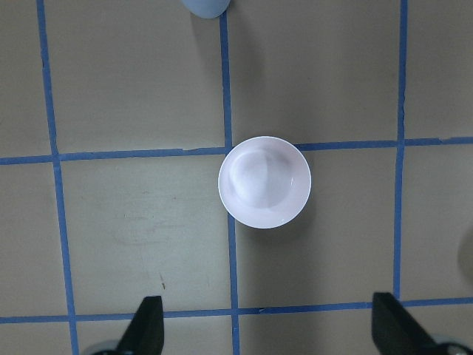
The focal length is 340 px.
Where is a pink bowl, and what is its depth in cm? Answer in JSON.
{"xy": [264, 181], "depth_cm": 47.6}
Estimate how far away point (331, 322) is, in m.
0.508
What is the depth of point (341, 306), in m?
0.505
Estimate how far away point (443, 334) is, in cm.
51.4
